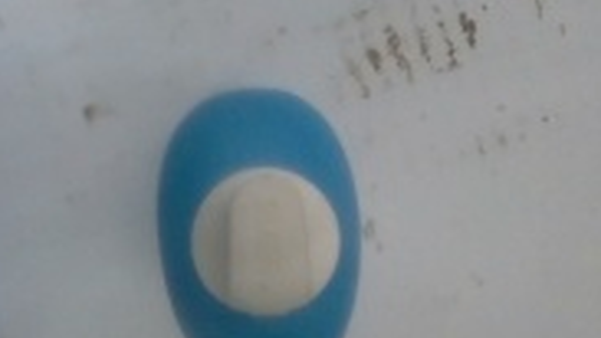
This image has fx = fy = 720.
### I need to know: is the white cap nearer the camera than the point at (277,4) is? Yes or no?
yes

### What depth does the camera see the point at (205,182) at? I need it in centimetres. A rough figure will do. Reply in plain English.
Somewhere near 17 centimeters.

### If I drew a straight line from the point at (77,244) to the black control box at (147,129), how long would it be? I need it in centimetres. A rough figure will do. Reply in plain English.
I don't see any black control box in this image.

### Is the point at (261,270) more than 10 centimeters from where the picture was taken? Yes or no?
yes

